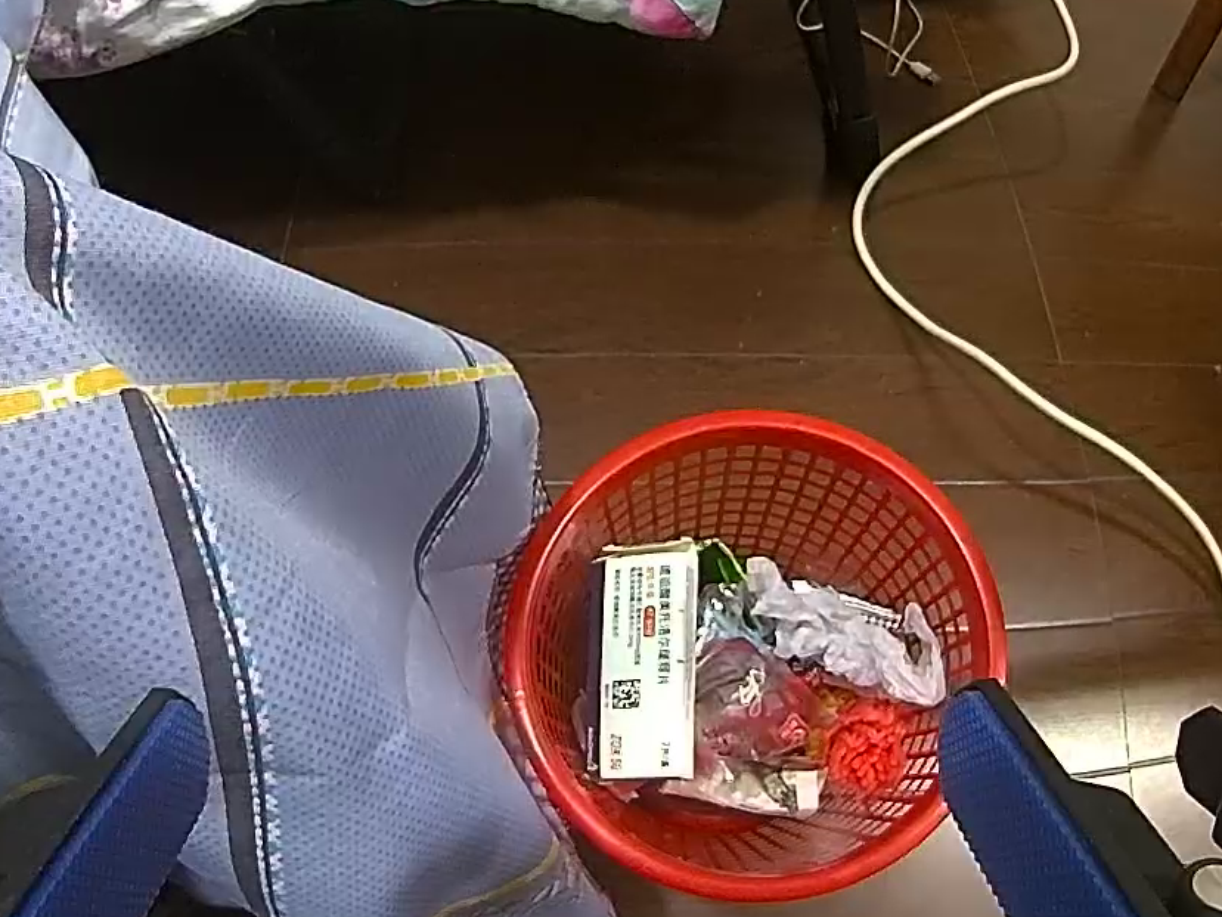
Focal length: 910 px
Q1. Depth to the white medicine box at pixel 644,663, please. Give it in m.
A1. I'd say 0.387 m.

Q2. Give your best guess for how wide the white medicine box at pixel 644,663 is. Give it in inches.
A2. It's about 1.7 in across.

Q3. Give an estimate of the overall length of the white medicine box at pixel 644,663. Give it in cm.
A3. 10.6 cm or so.

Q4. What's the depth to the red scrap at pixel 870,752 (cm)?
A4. That's 37.3 cm.

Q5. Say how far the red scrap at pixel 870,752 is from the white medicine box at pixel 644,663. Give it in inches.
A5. 4.3 in or so.

